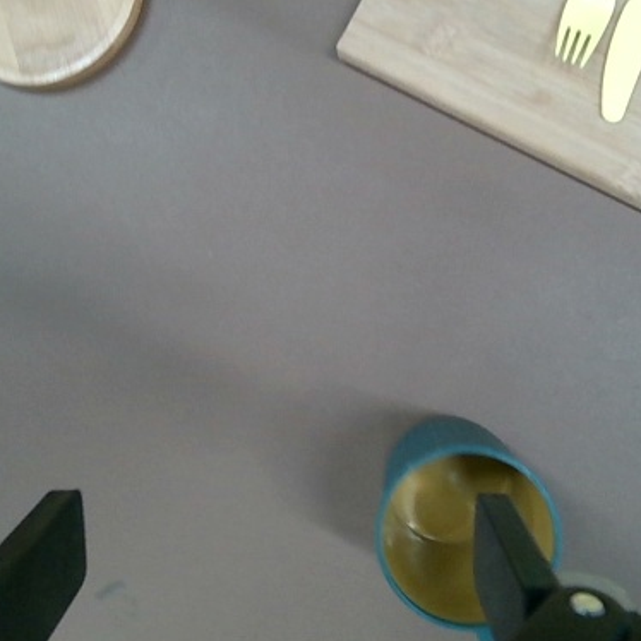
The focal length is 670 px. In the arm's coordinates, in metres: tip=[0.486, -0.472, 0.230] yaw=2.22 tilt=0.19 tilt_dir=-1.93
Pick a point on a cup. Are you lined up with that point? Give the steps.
Cup: pixel (424, 576)
Going straight down, the gripper lands at: (345, 409)
Error right in the image: about 0.042 m
Error up in the image: about -0.074 m
Image right, in the arm's axes = (cos(yaw), sin(yaw)) = (cos(2.22), sin(2.22)) = (-0.605, 0.797)
Image up, in the arm's axes = (-sin(yaw), cos(yaw)) = (-0.797, -0.605)
Move = error right * image right + error up * image up = 0.042 * (-0.605, 0.797) + (-0.074) * (-0.797, -0.605) = (0.034, 0.078) m
Target = tip + move = (0.486, -0.472) + (0.034, 0.078) = (0.520, -0.394) m
Length of the move = sqrt(0.034^2 + 0.078^2) = 0.085 m
Lined up (within 0.02 m)? 0.085 >= 0.02, so no
